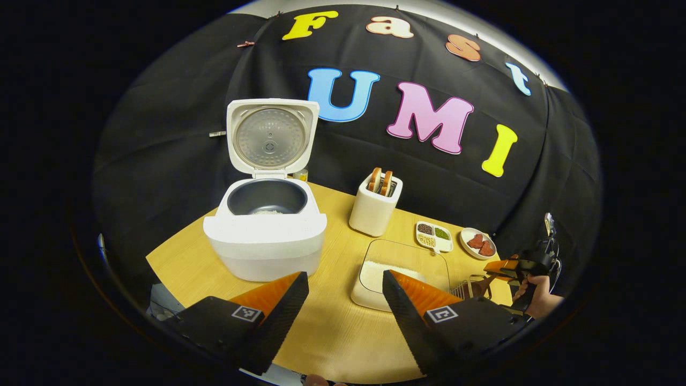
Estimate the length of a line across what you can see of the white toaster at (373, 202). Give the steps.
Physical span ~ 11.9 cm
Endpoints: (356, 196), (393, 210)
Span in the image = sqrt((393 - 356)**2 + (210 - 196)**2) = 40 px
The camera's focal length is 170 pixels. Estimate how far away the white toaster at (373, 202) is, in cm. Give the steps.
Distance from the camera = focal length * physical span / span in the image = 170 * 11.9 / 40 = 50.6 cm
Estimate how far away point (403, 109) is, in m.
0.60
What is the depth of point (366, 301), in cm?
28.7
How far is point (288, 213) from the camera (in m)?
0.50
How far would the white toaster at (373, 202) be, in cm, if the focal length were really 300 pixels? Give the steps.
Distance from the camera = focal length * physical span / span in the image = 300 * 11.9 / 40 = 89.2 cm
